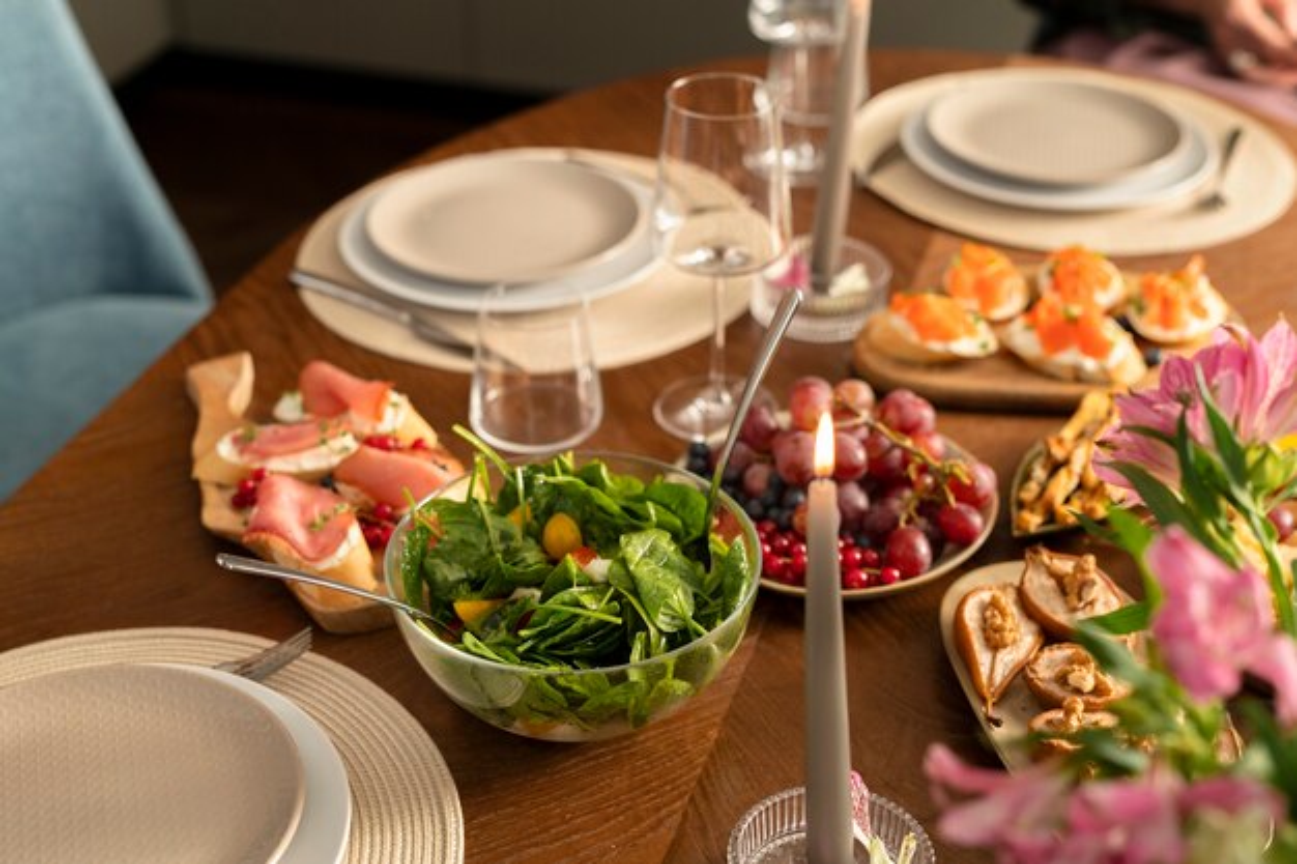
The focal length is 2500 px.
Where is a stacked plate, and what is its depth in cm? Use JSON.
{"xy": [1059, 144], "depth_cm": 218.9}
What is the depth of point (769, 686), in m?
1.57
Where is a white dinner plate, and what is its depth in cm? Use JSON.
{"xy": [471, 295], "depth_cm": 196.6}
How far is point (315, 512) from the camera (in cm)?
167.6
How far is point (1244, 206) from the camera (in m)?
2.09
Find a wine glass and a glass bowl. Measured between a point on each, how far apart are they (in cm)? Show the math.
Wine glass: pixel (715, 218), depth ≈ 180.9 cm
Glass bowl: pixel (595, 684), depth ≈ 145.7 cm
Offset in the image plane ≈ 31.2 cm
Depth offset = 180.9 - 145.7 = 35.2 cm
Distance = √(offset in the image plane² + depth offset²) = √(31.2² + 35.2²) = 47.0 cm
